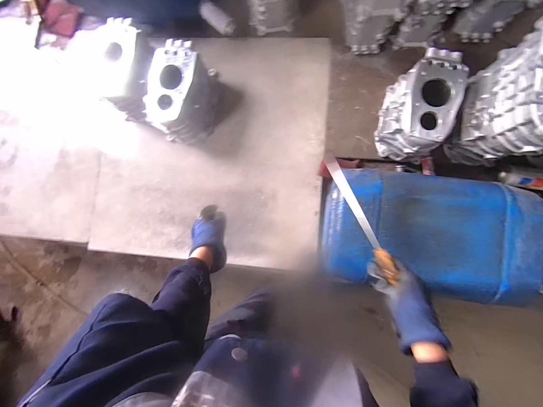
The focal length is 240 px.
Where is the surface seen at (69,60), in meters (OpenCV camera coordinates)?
(-0.756, -0.537, 0.915)

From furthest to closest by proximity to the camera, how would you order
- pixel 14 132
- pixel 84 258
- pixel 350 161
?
pixel 84 258
pixel 14 132
pixel 350 161

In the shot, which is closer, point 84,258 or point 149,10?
point 149,10

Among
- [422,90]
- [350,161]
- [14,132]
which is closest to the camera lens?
[422,90]

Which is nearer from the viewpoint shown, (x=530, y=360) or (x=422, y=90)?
(x=422, y=90)

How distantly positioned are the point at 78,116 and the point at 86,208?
34.8 centimetres

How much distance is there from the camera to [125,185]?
0.87m

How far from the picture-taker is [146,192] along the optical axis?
85.9 cm

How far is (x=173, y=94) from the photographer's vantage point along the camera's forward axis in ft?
2.32

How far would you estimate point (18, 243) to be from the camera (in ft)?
4.41

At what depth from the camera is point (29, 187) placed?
3.063 feet

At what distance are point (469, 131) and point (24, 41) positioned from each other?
1.58m

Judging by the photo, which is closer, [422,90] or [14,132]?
[422,90]

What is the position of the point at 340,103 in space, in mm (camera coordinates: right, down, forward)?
(227, -328, 805)

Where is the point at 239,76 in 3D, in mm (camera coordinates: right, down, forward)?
(-114, -451, 868)

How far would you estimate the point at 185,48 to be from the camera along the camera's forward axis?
0.72m

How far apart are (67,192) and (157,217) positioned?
0.36m

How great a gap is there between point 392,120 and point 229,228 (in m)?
0.59

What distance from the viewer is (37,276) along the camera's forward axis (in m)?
1.37

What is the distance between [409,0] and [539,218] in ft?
1.99

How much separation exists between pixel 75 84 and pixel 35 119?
0.21m

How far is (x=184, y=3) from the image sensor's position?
0.77 meters

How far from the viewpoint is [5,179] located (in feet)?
3.02
